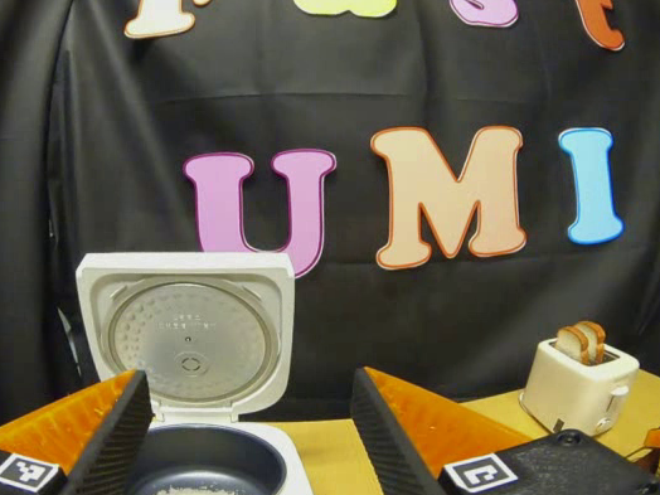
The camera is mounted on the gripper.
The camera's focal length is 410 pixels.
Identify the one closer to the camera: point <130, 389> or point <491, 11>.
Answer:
Point <130, 389>.
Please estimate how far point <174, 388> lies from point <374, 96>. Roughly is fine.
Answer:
68 centimetres.
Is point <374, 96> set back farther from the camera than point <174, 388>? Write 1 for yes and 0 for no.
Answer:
1
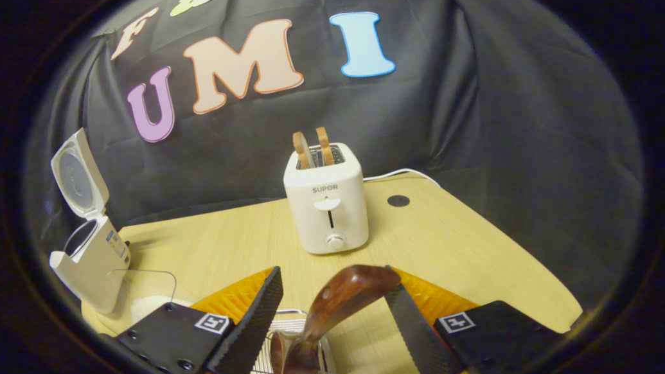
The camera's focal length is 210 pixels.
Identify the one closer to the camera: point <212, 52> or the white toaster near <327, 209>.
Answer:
The white toaster near <327, 209>.
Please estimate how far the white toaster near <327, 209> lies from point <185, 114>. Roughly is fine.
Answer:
61 centimetres.
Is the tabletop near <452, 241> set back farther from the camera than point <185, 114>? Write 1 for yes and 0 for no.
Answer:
0
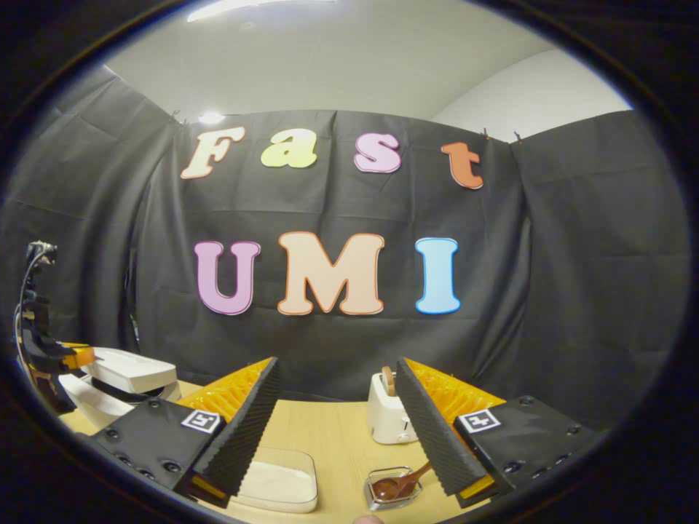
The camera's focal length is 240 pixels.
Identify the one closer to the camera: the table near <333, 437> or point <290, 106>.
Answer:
The table near <333, 437>.
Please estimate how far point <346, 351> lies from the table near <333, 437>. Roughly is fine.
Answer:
35 centimetres.
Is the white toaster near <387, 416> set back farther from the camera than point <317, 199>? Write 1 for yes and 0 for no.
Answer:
0
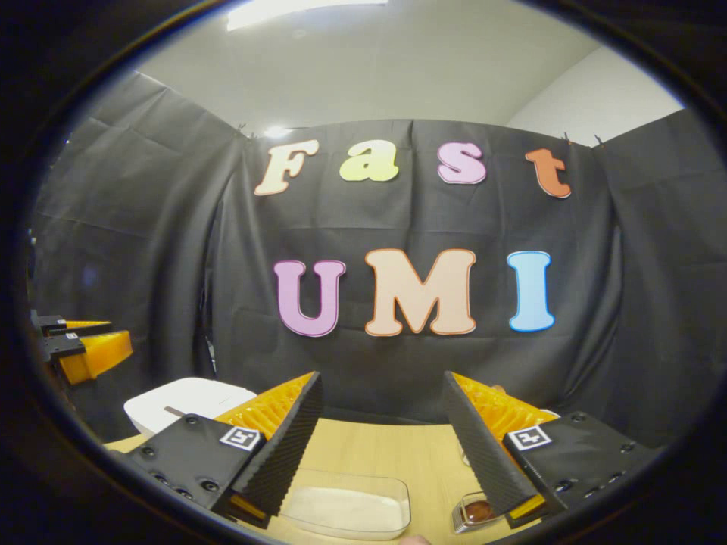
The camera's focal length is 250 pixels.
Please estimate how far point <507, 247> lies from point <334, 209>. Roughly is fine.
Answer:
64 centimetres.
